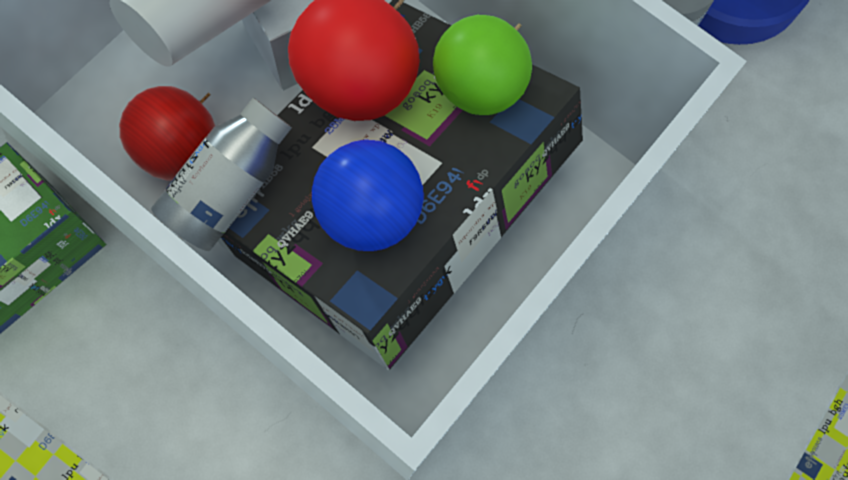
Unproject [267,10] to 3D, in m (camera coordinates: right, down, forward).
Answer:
(-0.108, -0.159, 0.610)

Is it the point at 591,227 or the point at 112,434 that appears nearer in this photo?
the point at 591,227

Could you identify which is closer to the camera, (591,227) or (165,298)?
(591,227)

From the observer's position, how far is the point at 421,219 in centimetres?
54.1

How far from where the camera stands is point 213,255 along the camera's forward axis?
2.090 ft

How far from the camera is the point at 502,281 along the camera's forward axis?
640 millimetres

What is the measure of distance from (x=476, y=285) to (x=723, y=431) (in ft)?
0.658

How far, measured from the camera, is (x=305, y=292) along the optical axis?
21.29 inches

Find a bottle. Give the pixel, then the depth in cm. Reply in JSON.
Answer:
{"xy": [222, 176], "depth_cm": 52.8}

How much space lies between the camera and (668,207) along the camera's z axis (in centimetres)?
66.5

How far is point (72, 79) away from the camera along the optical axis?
673 mm

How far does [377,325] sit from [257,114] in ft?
0.484

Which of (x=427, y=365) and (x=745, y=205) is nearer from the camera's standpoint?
(x=427, y=365)

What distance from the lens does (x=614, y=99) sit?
0.619 meters

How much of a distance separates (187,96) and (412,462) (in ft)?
1.035

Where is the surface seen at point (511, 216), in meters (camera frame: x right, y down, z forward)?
(0.058, -0.016, 0.586)

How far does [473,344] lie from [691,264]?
174 mm

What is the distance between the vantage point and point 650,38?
53.7 centimetres
